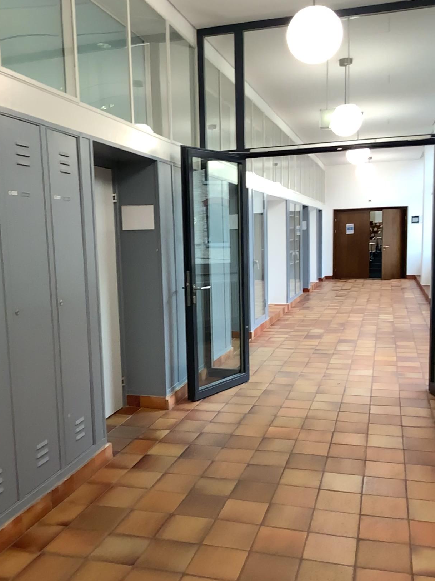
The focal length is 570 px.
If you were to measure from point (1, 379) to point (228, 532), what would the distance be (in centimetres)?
138

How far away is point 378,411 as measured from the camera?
4721 millimetres

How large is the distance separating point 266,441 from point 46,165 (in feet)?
7.91

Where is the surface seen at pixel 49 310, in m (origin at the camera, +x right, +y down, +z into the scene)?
(-0.96, 0.11, 3.23)

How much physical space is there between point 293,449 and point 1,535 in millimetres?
1984

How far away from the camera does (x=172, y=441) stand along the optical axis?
13.7ft

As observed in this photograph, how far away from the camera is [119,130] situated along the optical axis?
157 inches

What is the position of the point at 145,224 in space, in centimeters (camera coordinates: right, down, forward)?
(-62, -57, 493)

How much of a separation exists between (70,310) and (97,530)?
1.28 metres

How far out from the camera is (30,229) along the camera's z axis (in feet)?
10.0

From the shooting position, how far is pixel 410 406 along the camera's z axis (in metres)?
4.83

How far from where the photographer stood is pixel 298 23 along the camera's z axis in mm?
3893

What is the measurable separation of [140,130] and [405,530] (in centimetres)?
327

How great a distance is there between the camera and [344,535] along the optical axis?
2.84m

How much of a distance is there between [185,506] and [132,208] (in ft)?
8.54

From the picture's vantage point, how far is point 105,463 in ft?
12.4

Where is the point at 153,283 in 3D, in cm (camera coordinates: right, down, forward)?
(-56, -6, 496)

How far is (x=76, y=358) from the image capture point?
11.7 ft
